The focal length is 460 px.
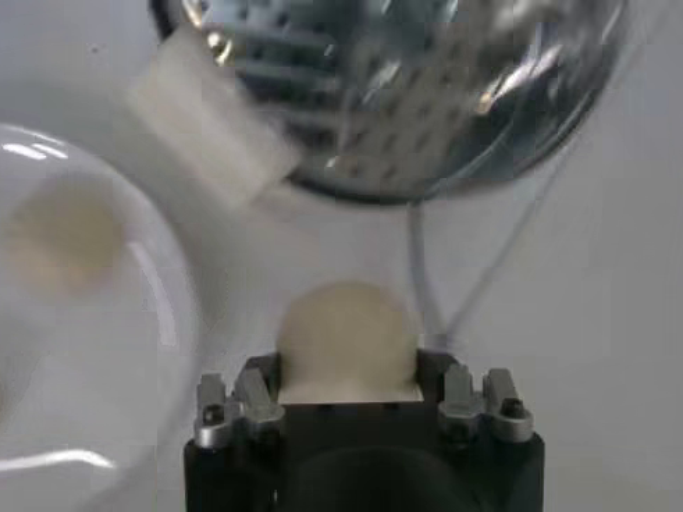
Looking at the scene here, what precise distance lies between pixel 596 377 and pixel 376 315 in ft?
1.661

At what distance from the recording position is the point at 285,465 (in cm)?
13.2

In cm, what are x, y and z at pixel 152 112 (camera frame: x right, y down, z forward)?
(-9.4, -7.1, 22.6)

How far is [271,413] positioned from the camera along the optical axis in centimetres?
14.7

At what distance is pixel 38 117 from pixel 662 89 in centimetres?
74.8

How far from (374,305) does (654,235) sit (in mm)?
583

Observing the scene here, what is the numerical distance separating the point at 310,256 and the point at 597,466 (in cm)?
50.0

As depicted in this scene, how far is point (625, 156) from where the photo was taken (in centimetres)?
61.2

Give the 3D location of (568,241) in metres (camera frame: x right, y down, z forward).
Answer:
(0.287, -0.018, 0.580)

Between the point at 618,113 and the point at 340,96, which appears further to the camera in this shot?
the point at 618,113

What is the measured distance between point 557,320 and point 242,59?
0.488 metres

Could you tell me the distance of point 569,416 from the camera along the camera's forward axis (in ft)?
1.942

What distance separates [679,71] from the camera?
64.3 cm

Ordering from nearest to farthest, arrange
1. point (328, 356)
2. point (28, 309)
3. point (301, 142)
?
point (328, 356) < point (301, 142) < point (28, 309)

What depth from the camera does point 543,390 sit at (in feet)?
1.877

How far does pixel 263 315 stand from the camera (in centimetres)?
44.6

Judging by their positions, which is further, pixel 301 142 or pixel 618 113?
pixel 618 113

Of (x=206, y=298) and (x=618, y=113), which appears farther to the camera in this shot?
(x=618, y=113)

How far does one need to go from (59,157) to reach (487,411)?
1.191 ft

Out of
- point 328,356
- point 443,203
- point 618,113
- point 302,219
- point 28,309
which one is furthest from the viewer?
point 618,113

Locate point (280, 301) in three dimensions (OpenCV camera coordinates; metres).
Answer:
(-0.061, 0.045, 0.452)

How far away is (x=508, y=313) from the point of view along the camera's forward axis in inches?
21.48

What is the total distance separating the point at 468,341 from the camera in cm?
52.8
